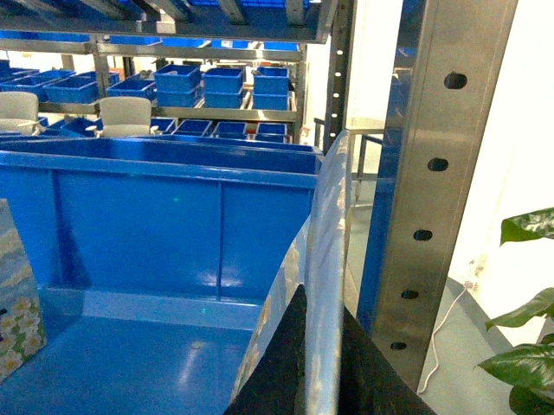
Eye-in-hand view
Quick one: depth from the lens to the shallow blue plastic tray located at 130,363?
345 millimetres
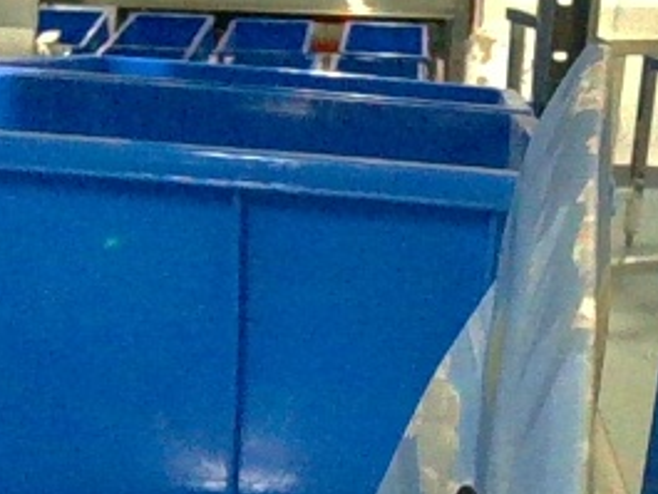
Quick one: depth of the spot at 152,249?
396 millimetres
